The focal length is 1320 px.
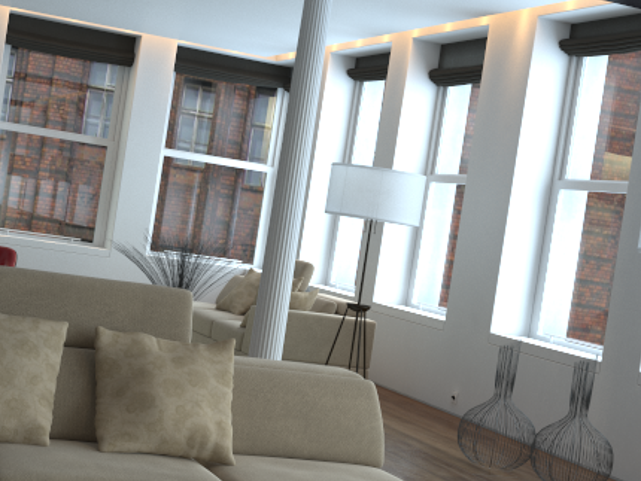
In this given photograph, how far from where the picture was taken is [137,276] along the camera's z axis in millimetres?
14202

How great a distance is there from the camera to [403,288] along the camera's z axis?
11.7 meters

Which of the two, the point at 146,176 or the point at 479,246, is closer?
the point at 479,246

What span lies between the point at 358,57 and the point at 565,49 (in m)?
3.89

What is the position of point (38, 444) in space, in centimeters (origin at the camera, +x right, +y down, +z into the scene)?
(-94, 68, 436)

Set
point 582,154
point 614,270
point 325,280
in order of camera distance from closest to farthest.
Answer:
point 614,270
point 582,154
point 325,280

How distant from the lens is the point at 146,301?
4.85 m

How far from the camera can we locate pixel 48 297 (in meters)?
4.70

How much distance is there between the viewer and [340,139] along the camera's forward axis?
1333 cm

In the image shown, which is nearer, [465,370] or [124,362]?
[124,362]

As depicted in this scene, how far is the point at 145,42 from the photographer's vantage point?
14062 millimetres

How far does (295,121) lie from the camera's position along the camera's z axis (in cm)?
722

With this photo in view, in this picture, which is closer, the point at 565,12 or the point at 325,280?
the point at 565,12

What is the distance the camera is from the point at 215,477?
4370 millimetres

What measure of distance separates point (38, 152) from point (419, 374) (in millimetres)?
5527

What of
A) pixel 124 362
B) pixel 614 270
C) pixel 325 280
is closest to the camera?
pixel 124 362

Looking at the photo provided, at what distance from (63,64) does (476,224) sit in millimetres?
5923

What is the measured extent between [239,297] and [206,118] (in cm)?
380

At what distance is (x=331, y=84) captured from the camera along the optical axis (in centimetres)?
1326

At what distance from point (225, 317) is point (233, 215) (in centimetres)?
403

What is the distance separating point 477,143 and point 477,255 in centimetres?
89

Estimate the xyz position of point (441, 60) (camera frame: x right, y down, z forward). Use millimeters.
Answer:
(1057, -1576, 11580)

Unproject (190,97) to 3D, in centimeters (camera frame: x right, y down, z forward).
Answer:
(-145, -159, 1466)
